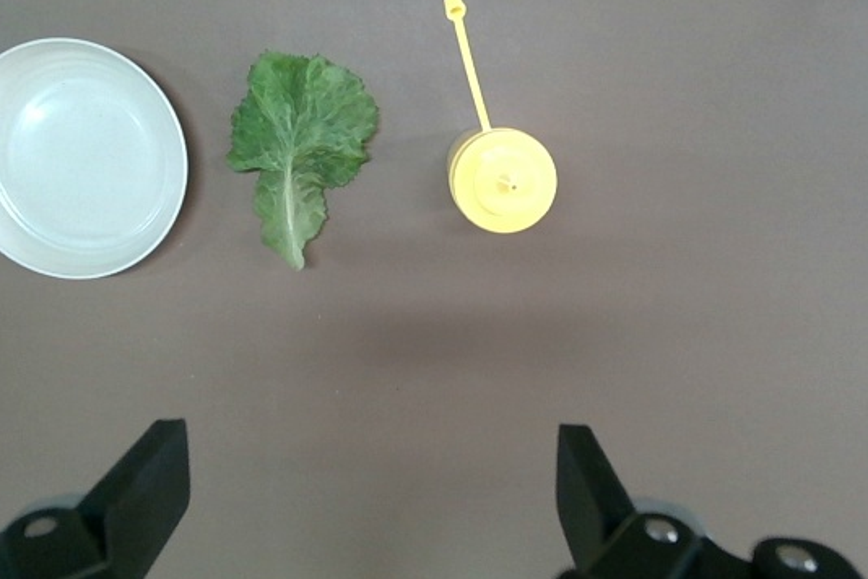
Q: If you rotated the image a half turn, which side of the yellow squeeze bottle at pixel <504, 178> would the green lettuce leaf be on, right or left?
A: Right.
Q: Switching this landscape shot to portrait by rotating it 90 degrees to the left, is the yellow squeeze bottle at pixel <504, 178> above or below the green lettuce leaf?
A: Above.
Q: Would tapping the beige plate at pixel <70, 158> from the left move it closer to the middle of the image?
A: Yes.
